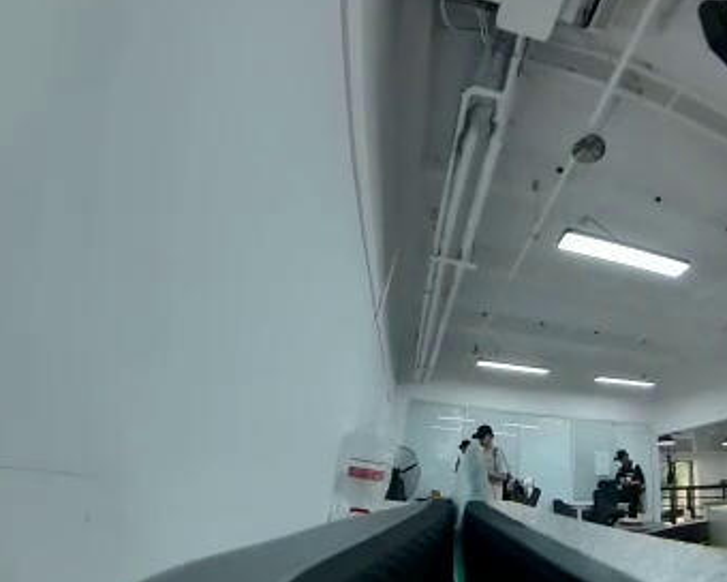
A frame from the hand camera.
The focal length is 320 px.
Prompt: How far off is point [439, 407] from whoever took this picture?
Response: 503.5 cm

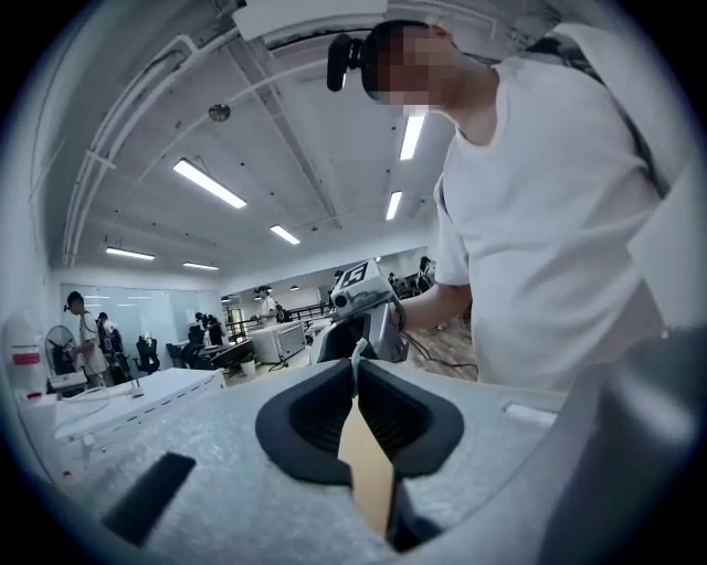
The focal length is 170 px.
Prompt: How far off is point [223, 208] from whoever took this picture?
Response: 304.7 cm

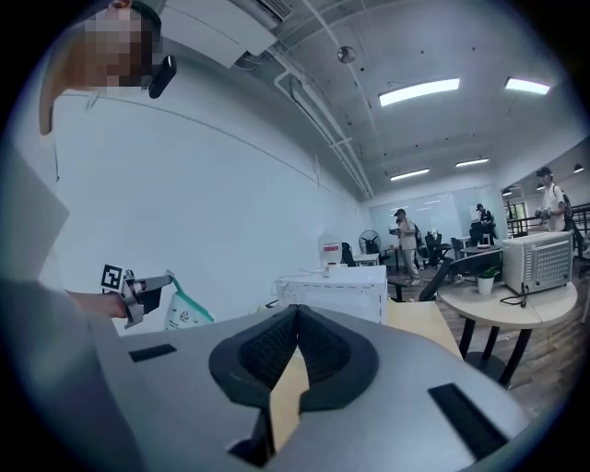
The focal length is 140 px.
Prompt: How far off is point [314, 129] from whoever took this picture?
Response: 230.1 cm

